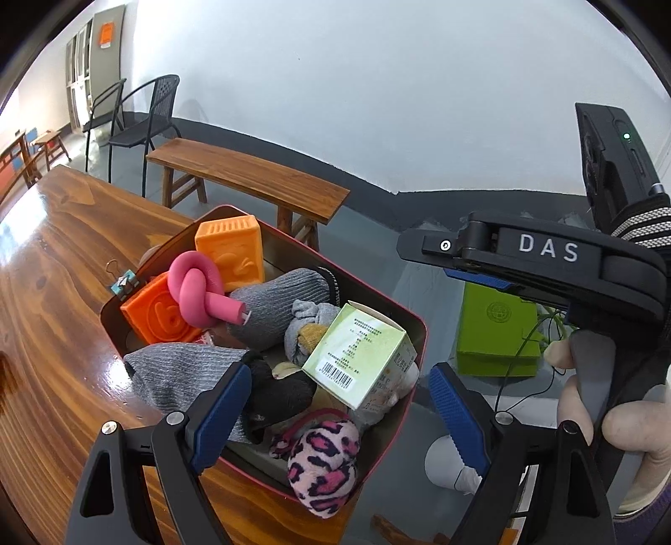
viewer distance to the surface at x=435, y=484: 0.796 m
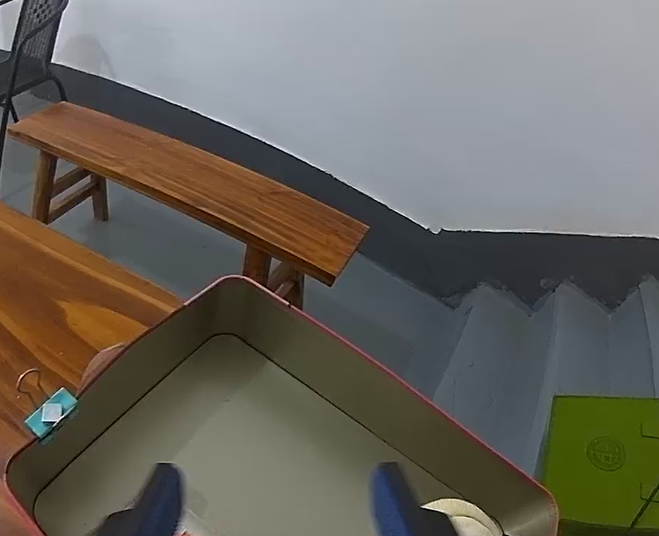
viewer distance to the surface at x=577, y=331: 1.207 m
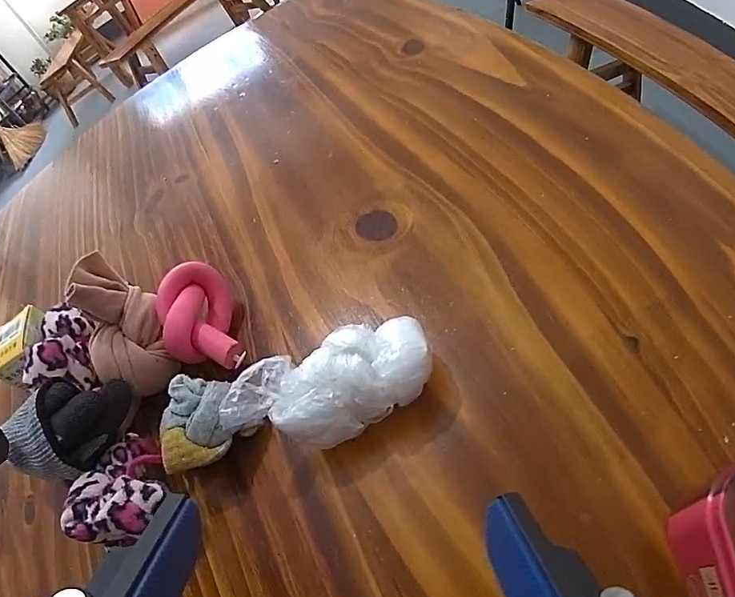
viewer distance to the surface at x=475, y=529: 0.185 m
